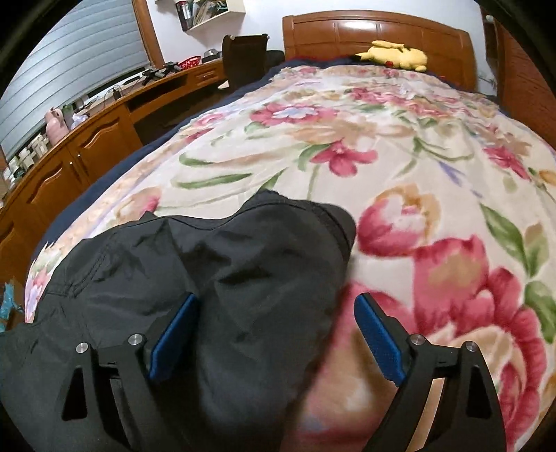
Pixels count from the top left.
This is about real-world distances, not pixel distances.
distance between the spot at (210, 85) and the spot at (296, 255) - 1.595 m
est. distance the spot at (206, 114) to the spot at (299, 348) - 0.696 m
sensor-to-spot at (209, 381) distance - 0.087 m
the spot at (206, 114) vs the spot at (210, 85) farther - the spot at (210, 85)
estimated depth of the spot at (292, 302) - 0.105 m
camera depth of the spot at (296, 255) - 0.115 m
